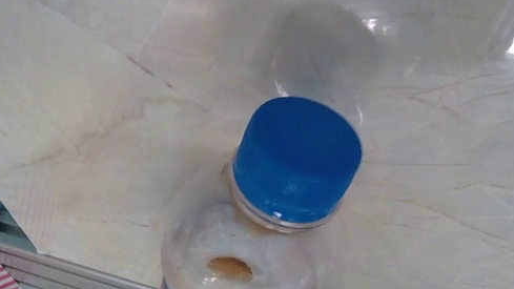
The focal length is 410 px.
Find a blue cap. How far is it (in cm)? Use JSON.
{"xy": [296, 159], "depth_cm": 9.6}
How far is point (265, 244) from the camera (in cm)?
11.4
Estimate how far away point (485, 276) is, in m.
0.160
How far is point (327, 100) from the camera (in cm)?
12.2
